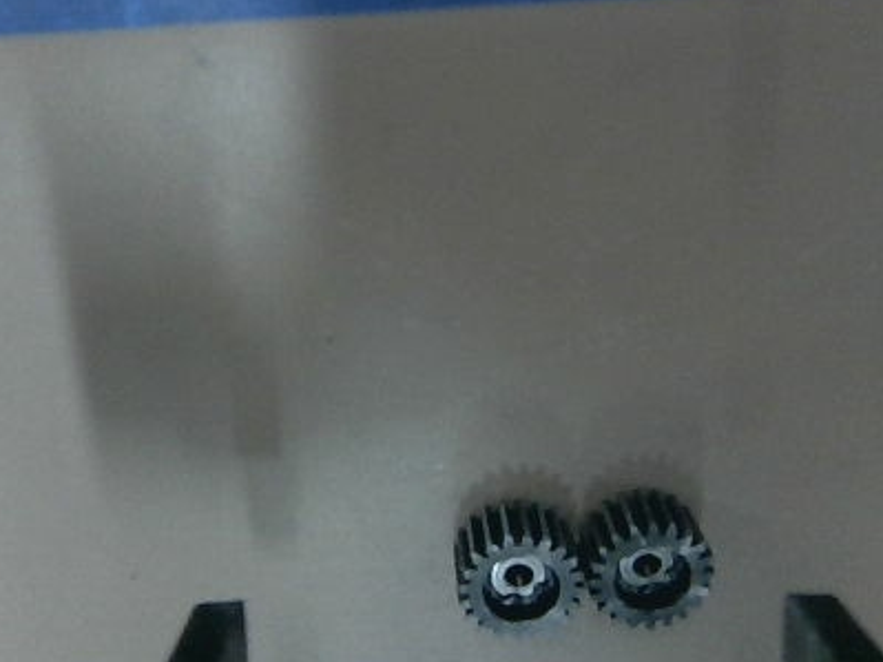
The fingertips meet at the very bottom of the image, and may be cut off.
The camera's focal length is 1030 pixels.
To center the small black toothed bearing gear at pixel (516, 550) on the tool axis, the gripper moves 0.2 cm right and 0.7 cm up.
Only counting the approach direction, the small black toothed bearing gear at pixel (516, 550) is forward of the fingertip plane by 1.7 cm.
